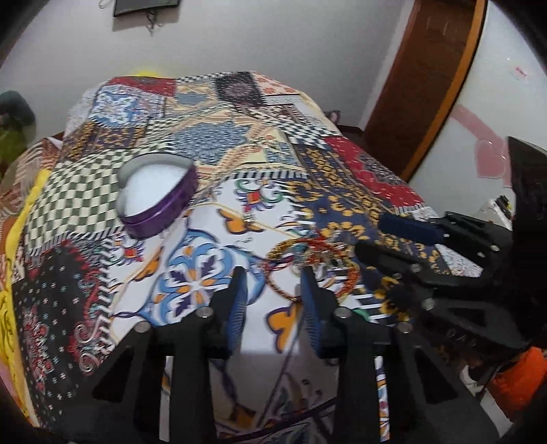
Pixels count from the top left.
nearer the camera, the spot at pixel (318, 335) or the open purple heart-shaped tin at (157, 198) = The spot at pixel (318, 335).
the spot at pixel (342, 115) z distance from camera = 184.9 centimeters.
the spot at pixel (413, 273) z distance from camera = 10.2 centimeters.
